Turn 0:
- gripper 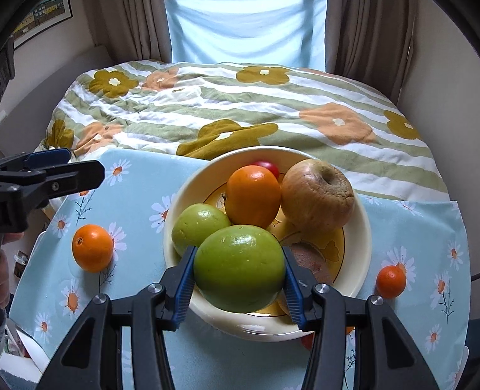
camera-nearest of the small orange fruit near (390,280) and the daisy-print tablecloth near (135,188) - the small orange fruit
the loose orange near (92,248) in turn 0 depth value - 15.7 cm
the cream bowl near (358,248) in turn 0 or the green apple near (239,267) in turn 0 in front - the green apple
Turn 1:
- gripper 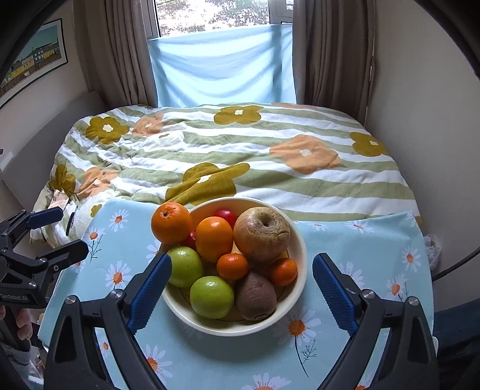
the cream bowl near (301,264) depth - 21.3 cm
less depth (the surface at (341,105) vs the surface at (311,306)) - the surface at (311,306)
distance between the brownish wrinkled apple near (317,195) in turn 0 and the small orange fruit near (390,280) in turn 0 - 12.0 cm
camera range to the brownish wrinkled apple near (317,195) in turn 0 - 14.3 cm
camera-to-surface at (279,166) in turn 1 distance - 62.6 cm
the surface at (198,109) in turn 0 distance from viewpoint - 68.8 cm
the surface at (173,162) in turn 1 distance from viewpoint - 73.7 cm
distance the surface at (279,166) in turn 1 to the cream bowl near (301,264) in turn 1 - 46.6 cm
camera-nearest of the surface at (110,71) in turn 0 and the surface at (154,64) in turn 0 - the surface at (110,71) in turn 0
